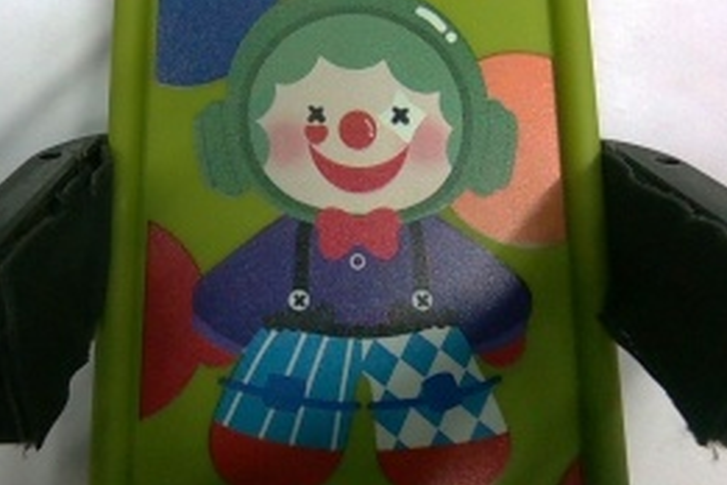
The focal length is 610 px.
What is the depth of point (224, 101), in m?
0.086
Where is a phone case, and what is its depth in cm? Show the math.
Pixel: (352, 341)
Edge pixels: (115, 153), (597, 153)
Span in the image = 597 - 115 = 482 px
True span ≈ 6.7 cm
Distance = focal length · true span / span in the image = 610 · 6.7 / 482 = 8.5 cm
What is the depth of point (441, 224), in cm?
8.2
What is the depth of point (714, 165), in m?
0.104
